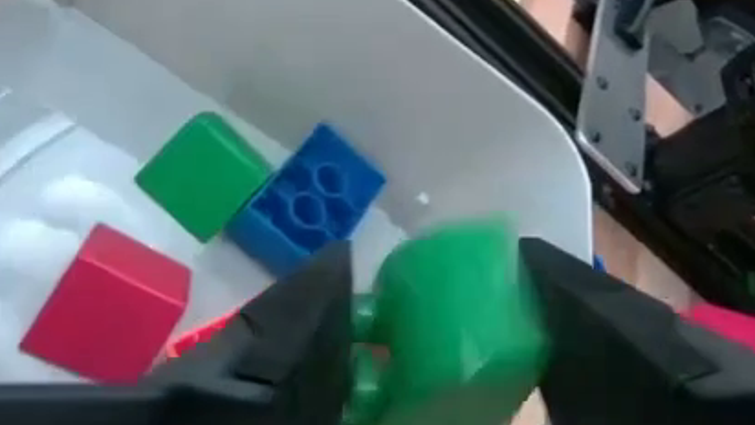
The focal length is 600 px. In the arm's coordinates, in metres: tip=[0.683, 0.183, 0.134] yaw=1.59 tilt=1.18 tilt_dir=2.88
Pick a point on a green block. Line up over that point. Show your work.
Green block: at (449, 323)
Spot straight below the gripper: (432, 268)
Error right in the picture ≈ -0.004 m
Error up in the picture ≈ -0.016 m
Picture right, in the arm's axes = (cos(yaw), sin(yaw)) = (cos(1.59), sin(1.59)) = (-0.019, 1.000)
Picture up, in the arm's axes = (-sin(yaw), cos(yaw)) = (-1.000, -0.019)
Move = error right · picture right + error up · picture up = -0.004 · (-0.019, 1.000) + (-0.016) · (-1.000, -0.019) = (0.016, -0.004) m
Goal = tip + move = (0.683, 0.183) + (0.016, -0.004) = (0.699, 0.179) m
Distance to move = √(0.016² + (-0.004)²) = 0.016 m
Lined up already (within 0.02 m)? 0.016 < 0.02, so yes
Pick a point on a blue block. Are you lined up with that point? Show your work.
Blue block: at (312, 196)
Spot straight below the gripper: (432, 268)
Error right in the picture ≈ 0.004 m
Error up in the picture ≈ 0.064 m
Picture right, in the arm's axes = (cos(yaw), sin(yaw)) = (cos(1.59), sin(1.59)) = (-0.019, 1.000)
Picture up, in the arm's axes = (-sin(yaw), cos(yaw)) = (-1.000, -0.019)
Move = error right · picture right + error up · picture up = 0.004 · (-0.019, 1.000) + 0.064 · (-1.000, -0.019) = (-0.064, 0.003) m
Goal = tip + move = (0.683, 0.183) + (-0.064, 0.003) = (0.619, 0.186) m
Distance to move = √((-0.064)² + 0.003²) = 0.064 m
Lined up (within 0.02 m)? 0.064 ≥ 0.02, so no
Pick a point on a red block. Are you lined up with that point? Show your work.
Red block: at (109, 301)
Spot straight below the gripper: (432, 268)
Error right in the picture ≈ -0.044 m
Error up in the picture ≈ 0.016 m (measured in the arm's xy plane; from this camera angle, the point appears below the landing spot)
Picture right, in the arm's axes = (cos(yaw), sin(yaw)) = (cos(1.59), sin(1.59)) = (-0.019, 1.000)
Picture up, in the arm's axes = (-sin(yaw), cos(yaw)) = (-1.000, -0.019)
Move = error right · picture right + error up · picture up = -0.044 · (-0.019, 1.000) + 0.016 · (-1.000, -0.019) = (-0.015, -0.044) m
Goal = tip + move = (0.683, 0.183) + (-0.015, -0.044) = (0.668, 0.139) m
Distance to move = √((-0.015)² + (-0.044)²) = 0.046 m
Lined up (within 0.02 m)? 0.046 ≥ 0.02, so no
